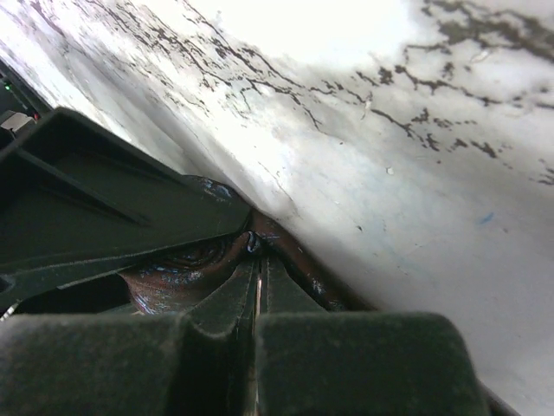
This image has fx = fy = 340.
Compute the norm of the vector from pixel (498, 220) to pixel (458, 237). I need it in cm. No need to be exact. Spell it out.
one centimetre
Give me the difference in range between pixel (410, 304) and pixel (459, 241), the first being farther. I need it in cm. No need to be exact. Spell it out.
three centimetres
Give me the range from the camera to pixel (442, 269). I need it in cm. No need to be exact. Spell it out.
eight centimetres
please estimate depth for pixel (423, 195)
I need it in cm. No need to be exact. Spell it out.
seven centimetres
Find the depth of pixel (504, 257). I need it in cm. No need to be exact. Spell it out.
six centimetres
At what distance from the camera does pixel (458, 237) appear? I need it in cm. No need to be exact. Spell it out.
seven centimetres
From the camera's point of view, is pixel (498, 220) more than 3 centimetres away?
yes
